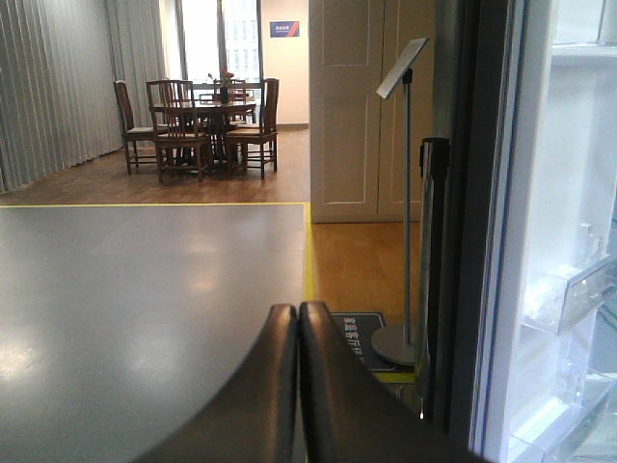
**Question:** Work out how far the surface at x=80, y=301 is from the camera's viewpoint. (in metres) Digits only.
**Answer:** 2.39

**Question:** In the actual world, the surface at x=69, y=392 is how far from the surface at x=34, y=302 (metres)? Digits only.
**Answer:** 0.89

**Question:** Order the surface at x=69, y=392 and the surface at x=517, y=174 by distance to the camera: which is closest?
**Answer:** surface at x=517, y=174

**Question:** What depth does the camera see the surface at x=159, y=262 at (metres)? Digits only.
**Answer:** 2.86

**Question:** Estimate depth: the surface at x=53, y=274. (in metres) Digits only.
**Answer:** 2.75

**Question:** which one is more distant the surface at x=491, y=404 or the surface at x=34, y=302
**Answer:** surface at x=34, y=302

**Question:** In the actual world, the surface at x=80, y=301 is how far from the surface at x=159, y=262 (metres)? Digits only.
**Answer:** 0.55

